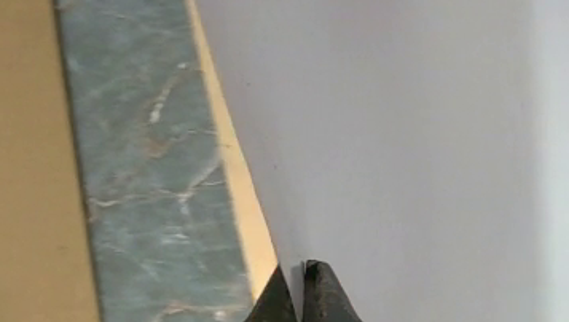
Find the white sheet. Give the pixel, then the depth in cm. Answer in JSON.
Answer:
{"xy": [533, 54], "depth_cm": 25.1}

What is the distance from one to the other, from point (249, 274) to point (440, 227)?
0.10 m

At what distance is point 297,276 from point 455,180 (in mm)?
153

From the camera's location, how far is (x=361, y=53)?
260mm

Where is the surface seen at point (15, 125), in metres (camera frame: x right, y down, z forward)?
(-0.126, -0.016, 0.328)

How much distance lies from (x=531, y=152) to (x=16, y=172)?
0.778 feet

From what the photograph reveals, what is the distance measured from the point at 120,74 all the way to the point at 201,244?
0.09m

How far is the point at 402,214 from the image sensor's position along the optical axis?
0.897ft

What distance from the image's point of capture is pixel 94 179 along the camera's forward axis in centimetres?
33.2

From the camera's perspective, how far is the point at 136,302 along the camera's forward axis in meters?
0.35

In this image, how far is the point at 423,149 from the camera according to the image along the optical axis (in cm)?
26.6

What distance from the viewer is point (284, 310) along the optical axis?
0.11 m

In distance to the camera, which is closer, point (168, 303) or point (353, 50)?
point (353, 50)

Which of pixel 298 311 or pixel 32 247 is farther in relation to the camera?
pixel 32 247

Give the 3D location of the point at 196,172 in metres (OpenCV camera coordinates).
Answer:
(-0.040, 0.006, 0.316)

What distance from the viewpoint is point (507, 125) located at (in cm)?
26.0

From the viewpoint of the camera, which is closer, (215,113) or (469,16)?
(469,16)

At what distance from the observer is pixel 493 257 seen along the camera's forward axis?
27.5cm
